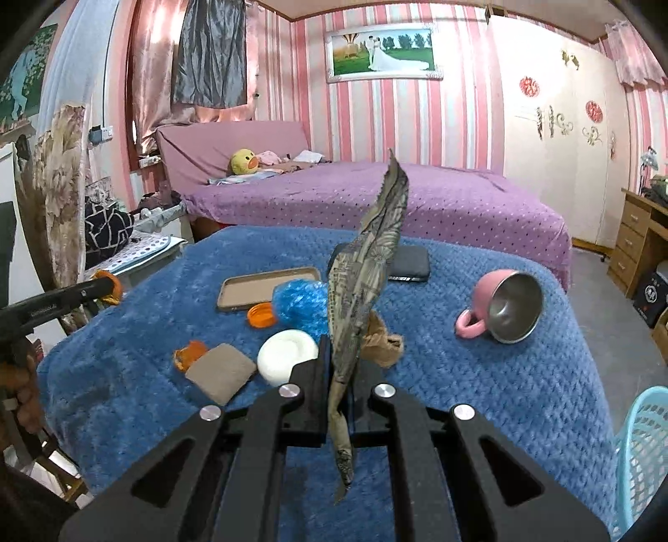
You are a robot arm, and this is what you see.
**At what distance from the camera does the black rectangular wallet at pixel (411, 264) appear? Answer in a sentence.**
The estimated depth of the black rectangular wallet at pixel (411, 264) from the camera is 37.0 cm.

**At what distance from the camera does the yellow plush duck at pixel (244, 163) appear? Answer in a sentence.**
The estimated depth of the yellow plush duck at pixel (244, 163) from the camera is 178.7 cm.

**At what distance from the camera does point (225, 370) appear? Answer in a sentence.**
The estimated depth of point (225, 370) from the camera is 20.9 cm.

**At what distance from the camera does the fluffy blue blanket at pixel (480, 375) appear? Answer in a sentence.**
The estimated depth of the fluffy blue blanket at pixel (480, 375) from the camera is 20.3 cm.

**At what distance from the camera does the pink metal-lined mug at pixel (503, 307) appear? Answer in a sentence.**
The estimated depth of the pink metal-lined mug at pixel (503, 307) from the camera is 25.0 cm.

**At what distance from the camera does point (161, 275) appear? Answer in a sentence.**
The estimated depth of point (161, 275) from the camera is 41.5 cm.

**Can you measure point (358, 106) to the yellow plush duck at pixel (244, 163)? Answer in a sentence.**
The 3D distance between point (358, 106) and the yellow plush duck at pixel (244, 163) comes to 158.1 cm.

